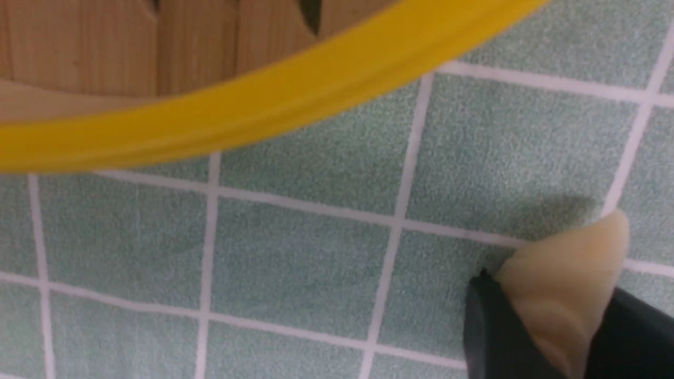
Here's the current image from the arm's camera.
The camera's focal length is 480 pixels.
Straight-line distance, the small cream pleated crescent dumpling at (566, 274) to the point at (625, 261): 1.9 centimeters.
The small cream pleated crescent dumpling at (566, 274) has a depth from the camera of 11.2 centimeters.
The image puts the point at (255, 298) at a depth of 13.4 centimeters.
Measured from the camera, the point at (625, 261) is 11.9 centimeters away.
